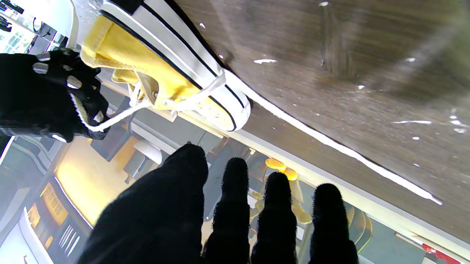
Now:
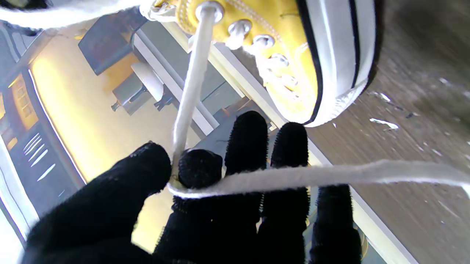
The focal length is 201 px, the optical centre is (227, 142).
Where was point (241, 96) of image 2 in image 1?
[221, 137]
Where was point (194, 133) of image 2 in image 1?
hidden
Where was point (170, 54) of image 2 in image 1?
[160, 126]
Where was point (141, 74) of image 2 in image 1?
[142, 148]
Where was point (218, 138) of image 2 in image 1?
[213, 175]
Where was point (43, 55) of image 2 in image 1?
[64, 162]
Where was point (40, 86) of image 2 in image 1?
[65, 186]
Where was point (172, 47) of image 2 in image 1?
[160, 121]
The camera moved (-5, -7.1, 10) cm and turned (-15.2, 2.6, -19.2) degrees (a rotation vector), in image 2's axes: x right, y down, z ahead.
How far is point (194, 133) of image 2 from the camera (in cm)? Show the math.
Match in image 1: hidden, so can't triangulate
Depth ≈ 50.7 cm
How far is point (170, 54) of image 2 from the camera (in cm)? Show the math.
Match in image 1: (160, 126)
Lens distortion: small
With the camera's turn undone = (160, 126) rotated by (15.2, -2.6, 19.2) degrees = (164, 45)
Disparity in y = 45 - 54 = -9 px, too small to triangulate
Depth ≈ 54.2 cm
